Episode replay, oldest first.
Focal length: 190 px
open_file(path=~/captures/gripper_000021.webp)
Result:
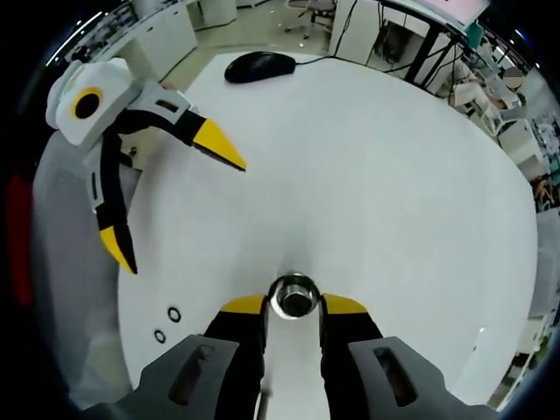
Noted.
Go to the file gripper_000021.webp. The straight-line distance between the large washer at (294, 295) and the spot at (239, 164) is 96 millimeters.
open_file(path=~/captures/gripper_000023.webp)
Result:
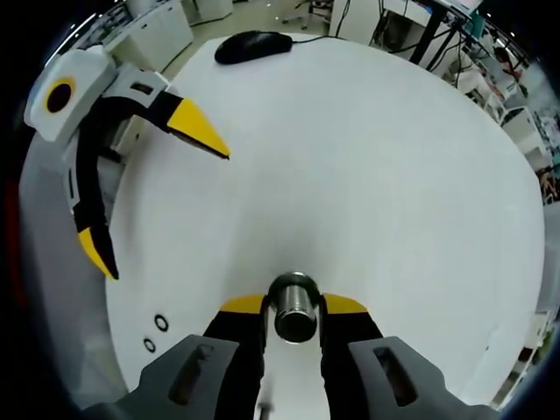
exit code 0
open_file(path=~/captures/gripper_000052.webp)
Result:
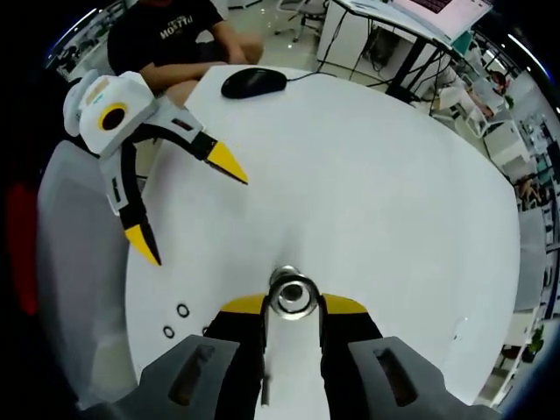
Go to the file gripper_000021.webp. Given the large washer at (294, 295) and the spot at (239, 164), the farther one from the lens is the spot at (239, 164).
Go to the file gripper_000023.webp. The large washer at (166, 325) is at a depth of 128 millimeters.
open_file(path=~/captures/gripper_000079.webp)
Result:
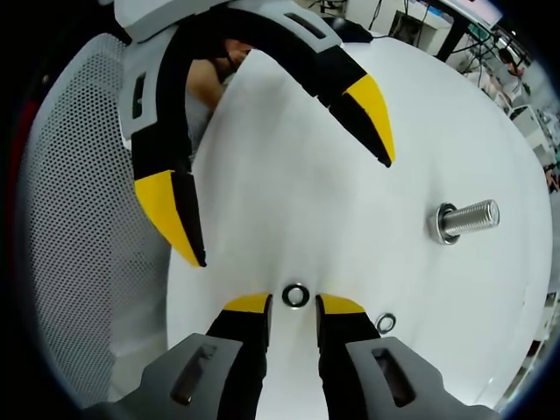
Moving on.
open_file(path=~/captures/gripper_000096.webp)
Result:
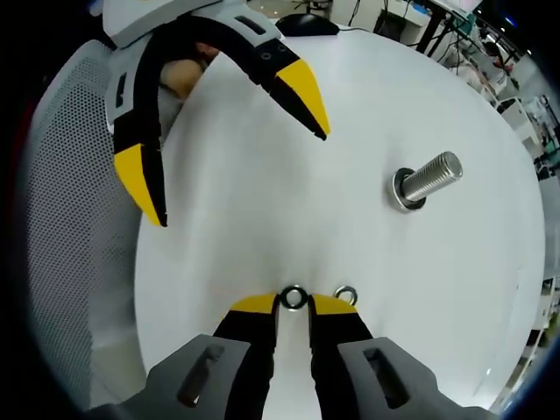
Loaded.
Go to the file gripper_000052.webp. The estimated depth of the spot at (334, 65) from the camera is 1365 millimeters.
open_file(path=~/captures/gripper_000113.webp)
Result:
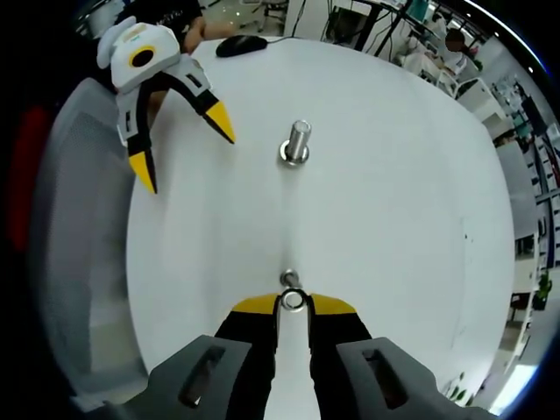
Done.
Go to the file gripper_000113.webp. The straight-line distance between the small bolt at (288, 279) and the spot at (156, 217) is 181 millimeters.
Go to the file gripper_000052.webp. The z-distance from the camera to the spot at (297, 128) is 252 millimeters.
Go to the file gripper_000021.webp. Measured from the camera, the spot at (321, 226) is 175 millimeters away.
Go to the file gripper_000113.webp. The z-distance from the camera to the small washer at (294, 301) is 125 millimeters.
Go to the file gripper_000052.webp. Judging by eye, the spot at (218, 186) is 226 millimeters from the camera.
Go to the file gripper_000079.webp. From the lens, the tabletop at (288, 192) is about 132 millimeters away.
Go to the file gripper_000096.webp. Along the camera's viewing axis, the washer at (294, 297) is 119 millimeters out.
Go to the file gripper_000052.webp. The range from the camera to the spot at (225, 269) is 202 millimeters.
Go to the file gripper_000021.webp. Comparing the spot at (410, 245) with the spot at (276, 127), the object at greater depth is the spot at (276, 127).
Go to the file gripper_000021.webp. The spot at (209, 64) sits 256 millimeters from the camera.
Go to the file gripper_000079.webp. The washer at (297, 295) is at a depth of 117 millimeters.
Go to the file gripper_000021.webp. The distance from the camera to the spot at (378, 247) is 167 millimeters.
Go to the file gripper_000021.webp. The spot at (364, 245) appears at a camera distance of 169 millimeters.
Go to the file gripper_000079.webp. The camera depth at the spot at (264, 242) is 126 millimeters.
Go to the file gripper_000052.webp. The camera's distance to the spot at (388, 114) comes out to 274 millimeters.
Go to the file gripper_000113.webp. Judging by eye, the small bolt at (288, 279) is 190 millimeters from the camera.
